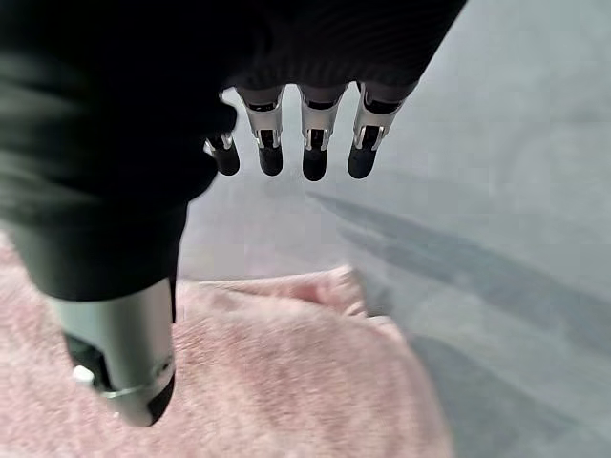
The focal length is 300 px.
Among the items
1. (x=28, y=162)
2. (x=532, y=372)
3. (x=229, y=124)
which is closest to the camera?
(x=28, y=162)

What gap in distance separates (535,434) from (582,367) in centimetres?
7.1

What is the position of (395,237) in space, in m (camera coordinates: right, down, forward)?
(0.075, -0.004, 0.217)

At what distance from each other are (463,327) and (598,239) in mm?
125

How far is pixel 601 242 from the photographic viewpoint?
9.20 inches

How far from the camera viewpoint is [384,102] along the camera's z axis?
109 millimetres

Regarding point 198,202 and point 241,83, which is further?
point 198,202

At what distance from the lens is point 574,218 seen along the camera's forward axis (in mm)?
228

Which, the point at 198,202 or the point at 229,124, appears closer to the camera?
the point at 229,124

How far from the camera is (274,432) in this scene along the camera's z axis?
0.543ft

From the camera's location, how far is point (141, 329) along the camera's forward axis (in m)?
0.065

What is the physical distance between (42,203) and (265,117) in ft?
0.362

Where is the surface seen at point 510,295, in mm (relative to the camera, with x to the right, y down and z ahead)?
(171, 41, 235)

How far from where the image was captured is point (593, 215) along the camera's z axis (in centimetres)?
22.8

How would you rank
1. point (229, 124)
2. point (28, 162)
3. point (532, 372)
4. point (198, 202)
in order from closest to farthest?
1. point (28, 162)
2. point (229, 124)
3. point (198, 202)
4. point (532, 372)

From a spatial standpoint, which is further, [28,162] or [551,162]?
[551,162]

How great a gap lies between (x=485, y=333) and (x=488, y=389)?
0.167ft

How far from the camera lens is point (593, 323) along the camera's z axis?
9.71 inches

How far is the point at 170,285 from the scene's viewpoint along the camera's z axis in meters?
0.068

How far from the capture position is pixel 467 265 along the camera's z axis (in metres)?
0.227

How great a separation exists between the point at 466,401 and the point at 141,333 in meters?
0.278

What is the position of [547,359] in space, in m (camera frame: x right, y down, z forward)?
(0.211, 0.096, 0.247)
